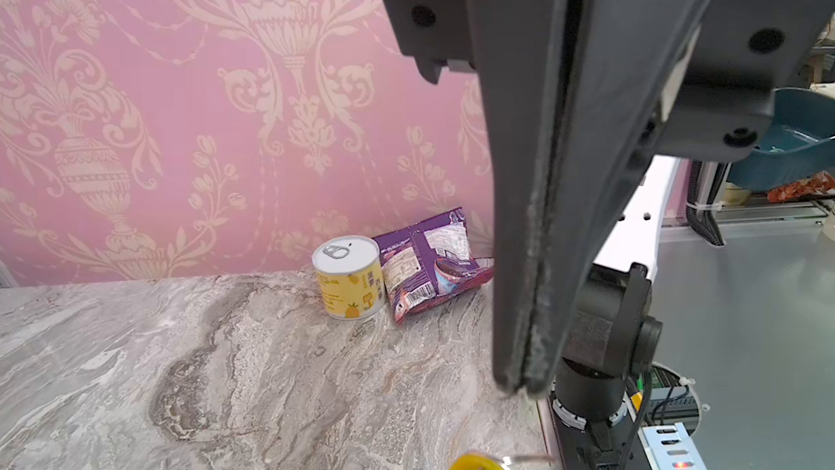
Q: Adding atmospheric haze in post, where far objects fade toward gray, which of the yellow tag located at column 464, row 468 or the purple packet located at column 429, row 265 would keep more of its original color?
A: the yellow tag
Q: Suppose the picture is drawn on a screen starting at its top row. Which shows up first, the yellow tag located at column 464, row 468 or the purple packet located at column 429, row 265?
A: the purple packet
